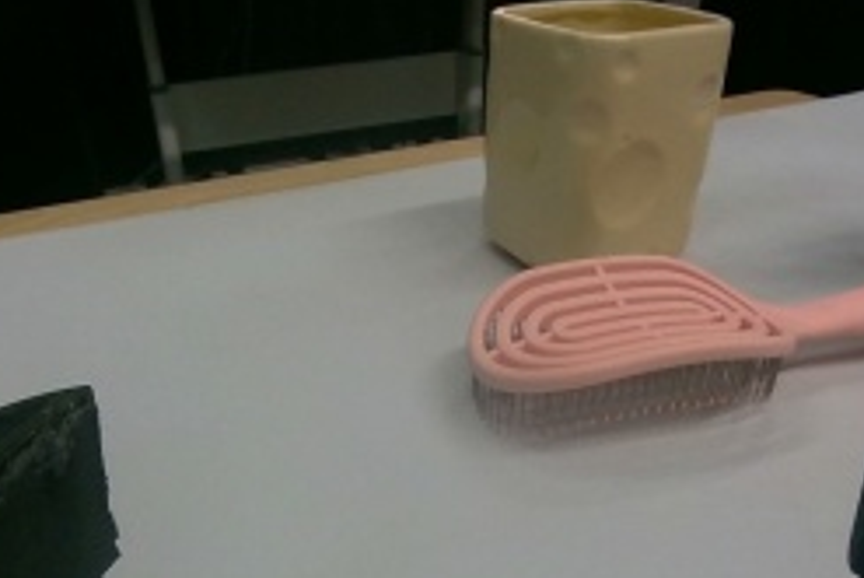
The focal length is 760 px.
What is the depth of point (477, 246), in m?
0.395
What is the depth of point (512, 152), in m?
0.346
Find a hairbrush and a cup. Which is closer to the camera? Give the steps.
Hairbrush: at (617, 338), depth ≈ 25.9 cm
Cup: at (606, 68), depth ≈ 29.4 cm
Comparison: 25.9 < 29.4
Closer: hairbrush
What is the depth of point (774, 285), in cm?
35.8
